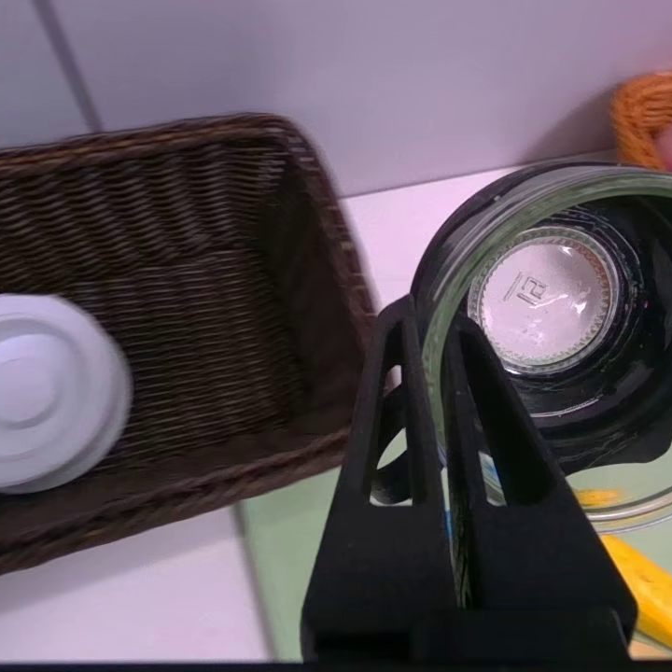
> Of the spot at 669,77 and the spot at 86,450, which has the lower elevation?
spot at 86,450
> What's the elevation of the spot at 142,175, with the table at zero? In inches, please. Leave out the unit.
3.6
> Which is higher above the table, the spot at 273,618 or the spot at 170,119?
spot at 170,119
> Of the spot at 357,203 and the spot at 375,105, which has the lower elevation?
spot at 357,203
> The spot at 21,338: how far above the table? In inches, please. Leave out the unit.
1.6
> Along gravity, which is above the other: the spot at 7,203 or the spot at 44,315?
spot at 7,203
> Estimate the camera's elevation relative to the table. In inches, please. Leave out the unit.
15.0
